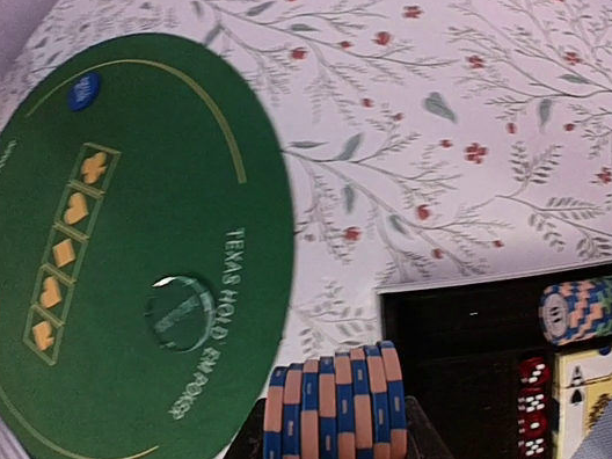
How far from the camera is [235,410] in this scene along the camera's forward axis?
0.909 feet

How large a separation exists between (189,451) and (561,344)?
0.288 metres

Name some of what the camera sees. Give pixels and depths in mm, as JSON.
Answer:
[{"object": "card deck", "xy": [597, 408], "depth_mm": 190}]

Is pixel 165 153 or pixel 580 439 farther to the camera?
pixel 165 153

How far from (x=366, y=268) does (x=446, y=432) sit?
0.129m

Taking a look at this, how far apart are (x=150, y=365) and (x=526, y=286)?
291 millimetres

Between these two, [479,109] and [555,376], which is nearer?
[555,376]

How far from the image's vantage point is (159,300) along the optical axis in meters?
0.307

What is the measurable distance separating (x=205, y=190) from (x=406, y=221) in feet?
0.525

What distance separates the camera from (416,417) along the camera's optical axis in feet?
0.261

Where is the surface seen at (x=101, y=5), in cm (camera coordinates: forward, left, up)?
(41.3, 27.4, 28.8)

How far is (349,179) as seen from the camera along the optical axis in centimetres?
28.8

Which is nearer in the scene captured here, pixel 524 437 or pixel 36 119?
pixel 524 437

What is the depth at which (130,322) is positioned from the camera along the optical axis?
0.313 m

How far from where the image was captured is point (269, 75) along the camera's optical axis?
1.057ft

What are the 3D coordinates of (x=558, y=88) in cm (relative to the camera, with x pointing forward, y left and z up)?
(25.7, -20.1, 11.2)

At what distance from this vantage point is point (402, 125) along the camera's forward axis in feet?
0.935

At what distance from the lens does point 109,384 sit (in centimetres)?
30.9
